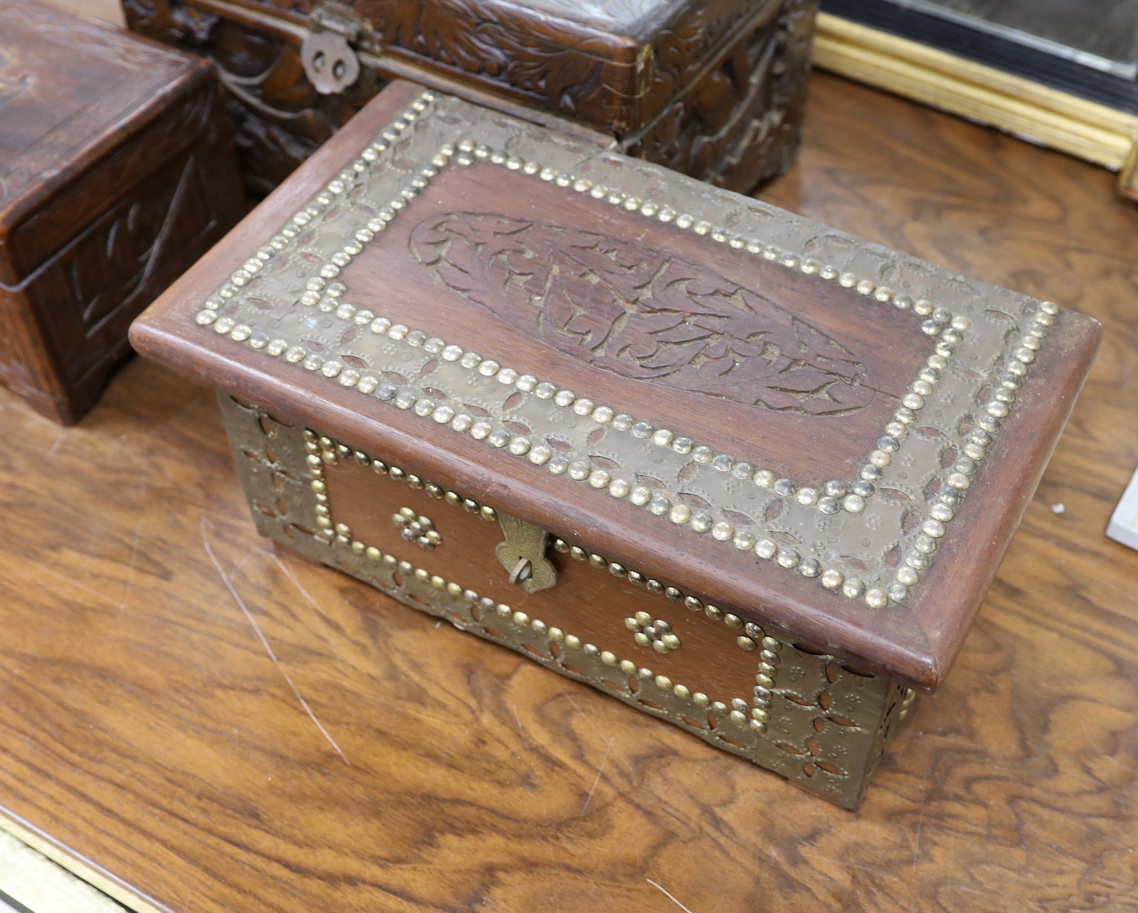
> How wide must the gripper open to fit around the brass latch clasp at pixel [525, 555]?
0.018 m
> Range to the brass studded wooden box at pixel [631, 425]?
0.646 m
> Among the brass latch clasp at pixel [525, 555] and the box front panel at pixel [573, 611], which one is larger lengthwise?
the box front panel
